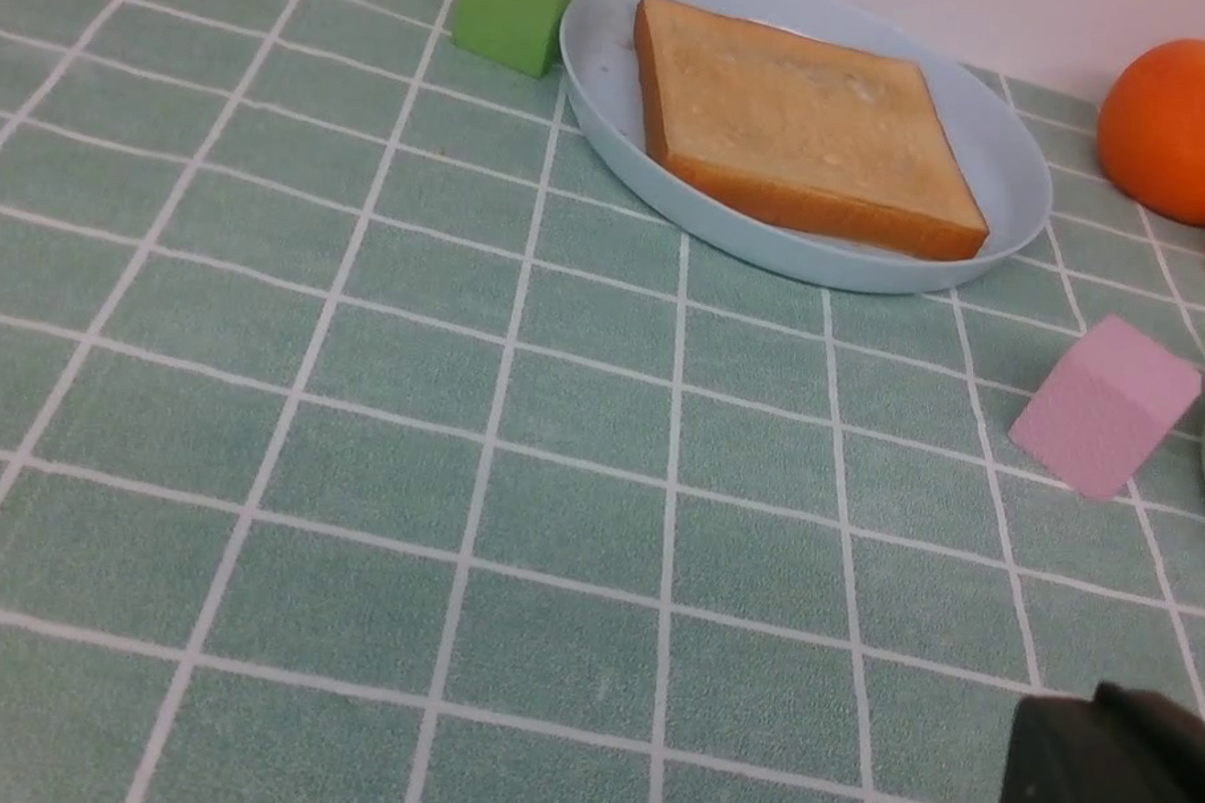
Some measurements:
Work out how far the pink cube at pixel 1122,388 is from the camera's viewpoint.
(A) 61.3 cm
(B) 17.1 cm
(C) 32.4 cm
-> C
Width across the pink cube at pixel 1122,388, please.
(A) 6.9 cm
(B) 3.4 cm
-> B
